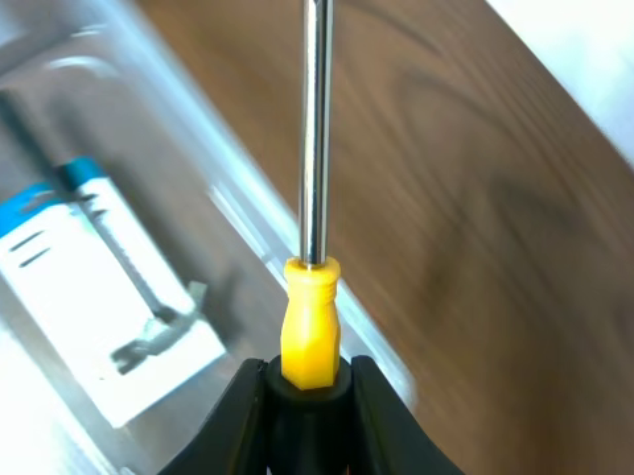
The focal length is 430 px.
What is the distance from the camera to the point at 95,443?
26.3 centimetres

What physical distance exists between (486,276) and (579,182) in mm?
111

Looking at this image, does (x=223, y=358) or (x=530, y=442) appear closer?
(x=223, y=358)

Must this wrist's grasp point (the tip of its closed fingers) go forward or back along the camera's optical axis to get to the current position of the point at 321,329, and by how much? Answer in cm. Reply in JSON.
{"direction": "back", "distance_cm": 1.9}

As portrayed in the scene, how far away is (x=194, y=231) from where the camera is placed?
289mm

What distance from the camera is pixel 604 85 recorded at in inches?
12.91

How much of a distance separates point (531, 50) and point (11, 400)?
45.5 centimetres

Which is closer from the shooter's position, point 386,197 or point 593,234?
point 386,197

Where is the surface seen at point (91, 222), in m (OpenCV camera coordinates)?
(-0.136, -0.009, 0.252)

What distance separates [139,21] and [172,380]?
0.818ft

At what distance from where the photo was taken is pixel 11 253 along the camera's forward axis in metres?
0.243

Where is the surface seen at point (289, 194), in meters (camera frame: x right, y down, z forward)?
(-0.020, -0.030, 0.304)

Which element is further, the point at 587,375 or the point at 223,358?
the point at 587,375

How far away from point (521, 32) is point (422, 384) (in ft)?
0.944

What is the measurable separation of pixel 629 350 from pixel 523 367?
0.292 ft

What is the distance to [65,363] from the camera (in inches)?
10.45

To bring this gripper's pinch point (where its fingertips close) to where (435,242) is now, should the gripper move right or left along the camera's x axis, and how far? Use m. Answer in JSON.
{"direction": "right", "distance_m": 0.090}

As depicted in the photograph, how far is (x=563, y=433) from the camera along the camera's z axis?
316mm

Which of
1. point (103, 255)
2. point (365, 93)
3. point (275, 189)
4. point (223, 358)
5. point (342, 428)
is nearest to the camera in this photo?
point (342, 428)

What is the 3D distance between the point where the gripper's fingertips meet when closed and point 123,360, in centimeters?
19.2

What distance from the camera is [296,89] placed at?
31.4 centimetres

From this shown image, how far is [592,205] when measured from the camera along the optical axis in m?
0.344

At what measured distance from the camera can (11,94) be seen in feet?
0.920

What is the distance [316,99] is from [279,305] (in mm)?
232

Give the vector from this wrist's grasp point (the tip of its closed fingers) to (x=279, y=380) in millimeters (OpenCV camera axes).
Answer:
(-3, -8, -15)

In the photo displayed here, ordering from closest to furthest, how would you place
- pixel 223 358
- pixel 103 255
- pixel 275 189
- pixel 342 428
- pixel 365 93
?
pixel 342 428 < pixel 103 255 < pixel 223 358 < pixel 275 189 < pixel 365 93

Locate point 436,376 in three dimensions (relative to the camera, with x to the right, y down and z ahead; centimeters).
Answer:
(8.4, 9.8, 30.6)
